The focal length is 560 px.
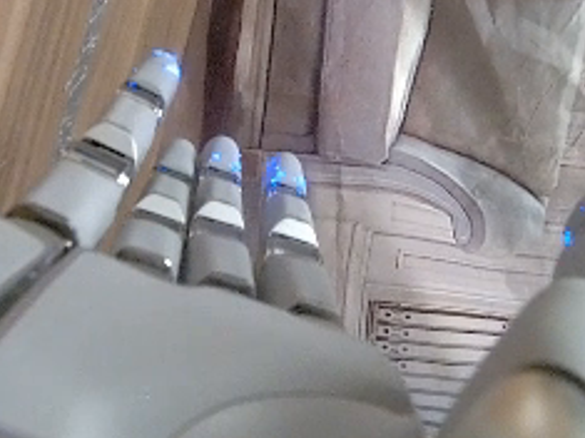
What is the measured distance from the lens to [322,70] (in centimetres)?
50.0

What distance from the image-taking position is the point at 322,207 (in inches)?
19.72

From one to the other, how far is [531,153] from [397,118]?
0.135 metres

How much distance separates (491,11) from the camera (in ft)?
1.722

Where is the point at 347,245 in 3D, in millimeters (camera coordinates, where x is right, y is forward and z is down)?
(48, 503, 19)

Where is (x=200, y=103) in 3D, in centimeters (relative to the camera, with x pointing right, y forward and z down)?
(-9.1, 53.3, -10.6)

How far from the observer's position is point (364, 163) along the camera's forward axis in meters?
0.509

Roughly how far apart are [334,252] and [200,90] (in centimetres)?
19.3

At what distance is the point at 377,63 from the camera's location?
0.526 meters

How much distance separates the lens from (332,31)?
50.5 cm

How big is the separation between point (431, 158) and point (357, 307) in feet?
0.520

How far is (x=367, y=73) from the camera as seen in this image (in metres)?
0.520

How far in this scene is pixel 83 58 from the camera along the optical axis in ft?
0.941

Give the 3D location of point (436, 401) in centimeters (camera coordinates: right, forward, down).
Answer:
(12.6, 51.3, 14.6)

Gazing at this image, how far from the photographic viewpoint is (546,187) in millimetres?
551
